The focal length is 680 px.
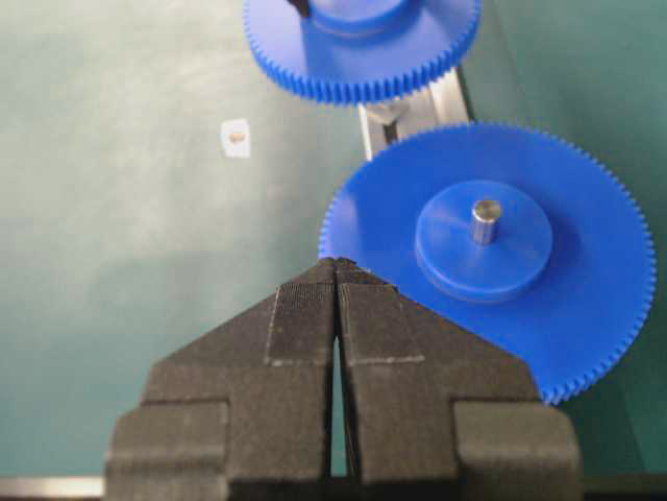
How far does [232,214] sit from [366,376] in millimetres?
305

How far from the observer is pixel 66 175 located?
418 millimetres

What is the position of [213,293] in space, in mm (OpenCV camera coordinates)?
(-62, 18, 364)

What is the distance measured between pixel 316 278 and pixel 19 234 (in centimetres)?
31.8

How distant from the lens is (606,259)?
295mm

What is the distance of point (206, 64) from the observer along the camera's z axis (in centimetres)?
45.7

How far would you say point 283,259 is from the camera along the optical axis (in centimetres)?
37.1

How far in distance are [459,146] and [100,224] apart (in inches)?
8.27

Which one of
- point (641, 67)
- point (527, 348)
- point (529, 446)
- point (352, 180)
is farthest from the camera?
point (641, 67)

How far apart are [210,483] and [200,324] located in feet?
0.932

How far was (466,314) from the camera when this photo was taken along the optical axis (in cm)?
29.0

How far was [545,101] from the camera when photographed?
0.409m

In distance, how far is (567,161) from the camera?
0.322 metres

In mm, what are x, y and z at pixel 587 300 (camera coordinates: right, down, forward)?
(109, 17, 287)

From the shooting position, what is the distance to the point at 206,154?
41.6 cm

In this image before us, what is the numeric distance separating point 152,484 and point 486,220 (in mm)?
223

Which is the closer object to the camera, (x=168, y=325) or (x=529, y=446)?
(x=529, y=446)

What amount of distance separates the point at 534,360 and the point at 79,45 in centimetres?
38.4

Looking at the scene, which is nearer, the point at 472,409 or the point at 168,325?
the point at 472,409

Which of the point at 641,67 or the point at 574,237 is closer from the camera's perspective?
the point at 574,237

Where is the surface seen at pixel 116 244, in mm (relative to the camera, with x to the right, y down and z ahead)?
(-122, -9, 388)

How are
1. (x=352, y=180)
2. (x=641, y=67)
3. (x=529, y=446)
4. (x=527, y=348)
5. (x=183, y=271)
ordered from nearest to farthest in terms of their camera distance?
(x=529, y=446) → (x=527, y=348) → (x=352, y=180) → (x=183, y=271) → (x=641, y=67)

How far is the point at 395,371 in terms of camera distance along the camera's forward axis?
3.64 inches
